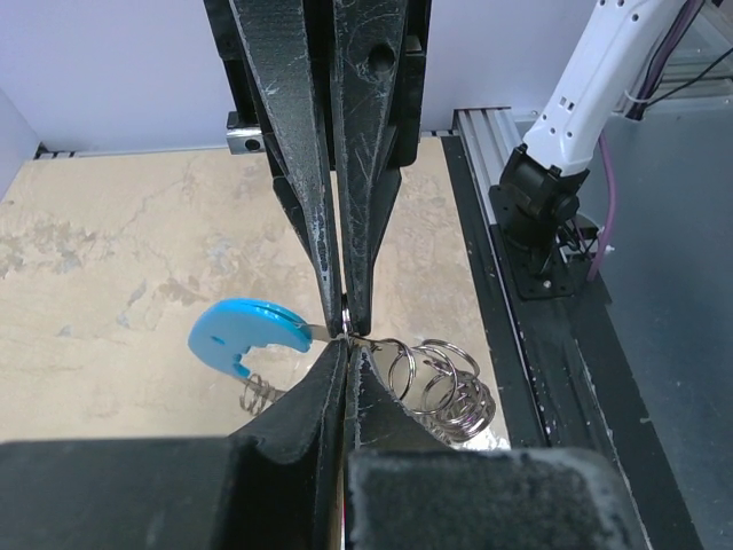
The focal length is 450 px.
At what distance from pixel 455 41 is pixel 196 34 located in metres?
0.389

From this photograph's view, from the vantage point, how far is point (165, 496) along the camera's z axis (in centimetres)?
3.1

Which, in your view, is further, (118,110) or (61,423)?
(118,110)

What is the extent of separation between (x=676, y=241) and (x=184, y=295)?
665mm

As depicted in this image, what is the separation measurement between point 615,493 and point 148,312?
0.617 meters

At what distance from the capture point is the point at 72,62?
677 mm

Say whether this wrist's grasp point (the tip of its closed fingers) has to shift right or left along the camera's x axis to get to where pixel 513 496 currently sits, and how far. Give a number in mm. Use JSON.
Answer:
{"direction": "right", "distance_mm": 18}

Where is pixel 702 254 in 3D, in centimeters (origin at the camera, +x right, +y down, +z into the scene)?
(44.0, -3.2, 59.1)

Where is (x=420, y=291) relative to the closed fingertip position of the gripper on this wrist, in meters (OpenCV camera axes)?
(0.069, -0.008, 0.429)

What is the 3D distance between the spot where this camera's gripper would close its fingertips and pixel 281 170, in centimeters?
8.0

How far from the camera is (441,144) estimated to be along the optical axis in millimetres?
746

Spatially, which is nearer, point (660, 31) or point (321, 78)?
point (321, 78)

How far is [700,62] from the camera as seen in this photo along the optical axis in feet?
2.749

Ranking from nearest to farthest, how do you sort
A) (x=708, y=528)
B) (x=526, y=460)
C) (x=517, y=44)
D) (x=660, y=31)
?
1. (x=526, y=460)
2. (x=660, y=31)
3. (x=708, y=528)
4. (x=517, y=44)

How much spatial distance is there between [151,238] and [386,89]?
604 mm

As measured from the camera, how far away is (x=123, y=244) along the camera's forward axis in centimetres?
63.3

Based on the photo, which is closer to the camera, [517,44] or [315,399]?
[315,399]

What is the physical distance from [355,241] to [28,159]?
86.7 centimetres

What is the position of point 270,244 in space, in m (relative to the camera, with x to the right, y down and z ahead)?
(-0.145, -0.048, 0.627)

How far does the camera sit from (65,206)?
67.8cm

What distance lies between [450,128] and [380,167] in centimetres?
72.1

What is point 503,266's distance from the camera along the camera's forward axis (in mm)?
595

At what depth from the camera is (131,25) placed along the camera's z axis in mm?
637

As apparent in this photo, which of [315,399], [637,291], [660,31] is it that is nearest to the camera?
[315,399]

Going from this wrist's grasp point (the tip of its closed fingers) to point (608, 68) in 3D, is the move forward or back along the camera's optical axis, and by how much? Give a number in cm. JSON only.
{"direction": "forward", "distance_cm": 25.2}

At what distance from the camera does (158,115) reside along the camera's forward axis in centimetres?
75.4

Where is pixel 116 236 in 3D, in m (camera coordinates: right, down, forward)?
(-0.374, -0.061, 0.642)
